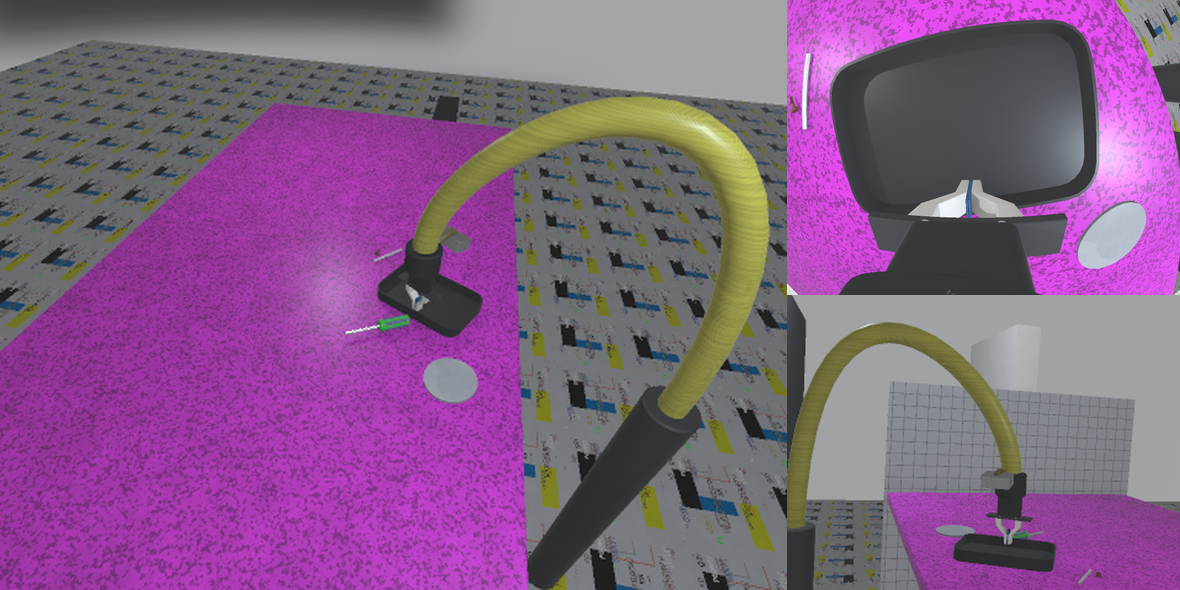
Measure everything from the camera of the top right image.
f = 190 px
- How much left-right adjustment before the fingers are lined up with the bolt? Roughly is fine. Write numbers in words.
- Left nineteen centimetres.
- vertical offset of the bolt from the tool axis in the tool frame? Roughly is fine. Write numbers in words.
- Up seven centimetres.
